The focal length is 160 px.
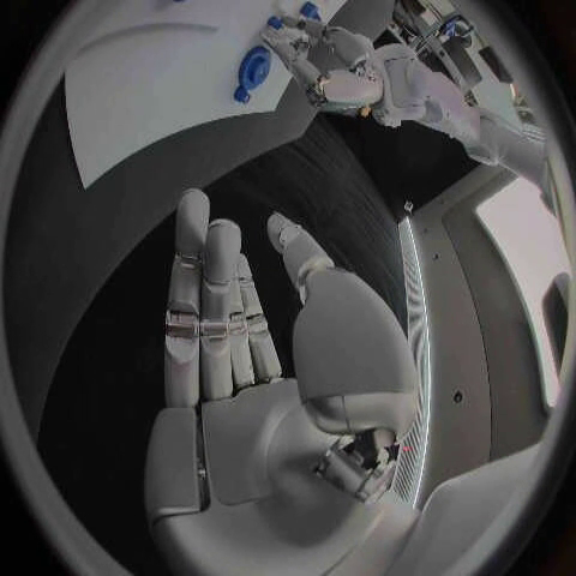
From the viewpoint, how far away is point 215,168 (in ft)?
1.064

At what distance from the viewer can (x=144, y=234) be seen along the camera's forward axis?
22.8 centimetres

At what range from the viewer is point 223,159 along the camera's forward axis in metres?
0.329

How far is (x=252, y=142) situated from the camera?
15.07 inches

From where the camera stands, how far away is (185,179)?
254 millimetres

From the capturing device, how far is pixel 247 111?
233 millimetres

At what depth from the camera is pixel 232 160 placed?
1.193ft
